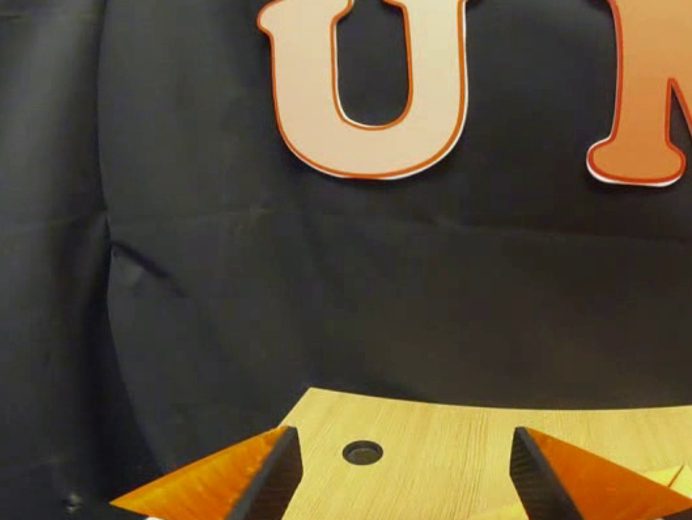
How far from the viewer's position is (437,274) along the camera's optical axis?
57.4 cm

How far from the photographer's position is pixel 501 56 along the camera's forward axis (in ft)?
1.45

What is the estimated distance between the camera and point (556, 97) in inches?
16.82

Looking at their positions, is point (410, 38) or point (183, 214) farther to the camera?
point (183, 214)

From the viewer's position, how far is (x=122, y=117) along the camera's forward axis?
2.035ft

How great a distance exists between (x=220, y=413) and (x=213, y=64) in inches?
28.39

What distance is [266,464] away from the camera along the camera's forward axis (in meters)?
0.12

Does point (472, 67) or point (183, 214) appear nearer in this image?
point (472, 67)

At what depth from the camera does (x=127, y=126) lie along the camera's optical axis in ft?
2.05

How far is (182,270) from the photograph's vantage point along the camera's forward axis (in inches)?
27.13

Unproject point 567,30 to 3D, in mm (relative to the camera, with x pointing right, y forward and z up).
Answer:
(260, 389, 324)

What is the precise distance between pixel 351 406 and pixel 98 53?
0.84 metres

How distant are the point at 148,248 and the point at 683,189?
81.0 centimetres

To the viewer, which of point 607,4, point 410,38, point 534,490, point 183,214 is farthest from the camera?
point 183,214

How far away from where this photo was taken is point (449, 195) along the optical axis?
53.3 cm

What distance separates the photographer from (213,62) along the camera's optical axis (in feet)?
2.09

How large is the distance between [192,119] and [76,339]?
18.35 inches

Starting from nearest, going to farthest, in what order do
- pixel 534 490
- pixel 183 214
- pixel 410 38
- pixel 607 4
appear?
pixel 534 490
pixel 607 4
pixel 410 38
pixel 183 214

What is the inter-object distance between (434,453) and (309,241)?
0.41 meters

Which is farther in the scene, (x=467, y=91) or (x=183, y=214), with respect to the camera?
(x=183, y=214)

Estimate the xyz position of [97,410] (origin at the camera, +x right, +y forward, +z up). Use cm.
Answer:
(-45.6, 61.1, -30.0)

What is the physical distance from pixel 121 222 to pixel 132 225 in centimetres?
2.5

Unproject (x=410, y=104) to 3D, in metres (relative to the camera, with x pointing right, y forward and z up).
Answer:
(0.081, 0.520, 0.237)
